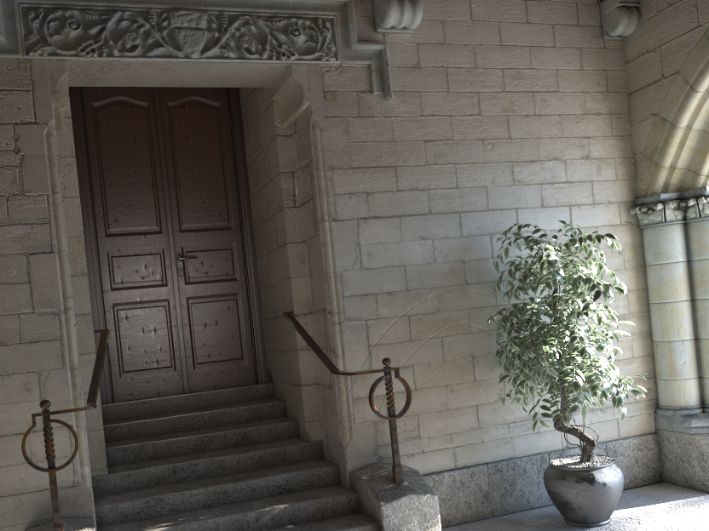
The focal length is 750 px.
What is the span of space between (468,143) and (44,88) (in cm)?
222

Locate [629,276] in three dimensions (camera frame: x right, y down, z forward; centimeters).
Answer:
(167, 7, 463)

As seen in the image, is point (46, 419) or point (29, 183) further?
point (29, 183)

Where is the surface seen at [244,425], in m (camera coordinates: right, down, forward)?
(-0.66, 0.96, 4.48)

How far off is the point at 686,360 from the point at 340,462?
7.02 feet

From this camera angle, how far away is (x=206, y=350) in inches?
192

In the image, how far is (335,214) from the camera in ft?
13.1

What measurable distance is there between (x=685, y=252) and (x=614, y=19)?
1431 millimetres

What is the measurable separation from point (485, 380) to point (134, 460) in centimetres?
201

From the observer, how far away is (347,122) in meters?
4.07

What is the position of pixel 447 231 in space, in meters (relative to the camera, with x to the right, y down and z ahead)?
(0.52, -0.18, 4.22)

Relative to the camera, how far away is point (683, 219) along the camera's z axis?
4.52m

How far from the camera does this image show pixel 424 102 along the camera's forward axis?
4245 millimetres

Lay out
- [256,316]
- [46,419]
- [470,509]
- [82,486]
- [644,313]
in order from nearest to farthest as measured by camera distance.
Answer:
[46,419], [82,486], [470,509], [644,313], [256,316]

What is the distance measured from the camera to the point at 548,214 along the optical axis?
4.47m

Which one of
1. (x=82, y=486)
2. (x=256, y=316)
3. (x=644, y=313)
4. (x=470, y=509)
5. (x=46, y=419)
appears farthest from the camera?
(x=256, y=316)

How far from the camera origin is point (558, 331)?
12.6 feet

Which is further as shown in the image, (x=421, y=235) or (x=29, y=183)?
(x=421, y=235)

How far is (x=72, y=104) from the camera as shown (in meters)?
4.70

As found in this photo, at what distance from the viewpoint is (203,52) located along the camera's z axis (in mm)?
3806

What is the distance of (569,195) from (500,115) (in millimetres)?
634

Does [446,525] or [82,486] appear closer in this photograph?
[82,486]

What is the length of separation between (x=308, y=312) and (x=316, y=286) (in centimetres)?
23
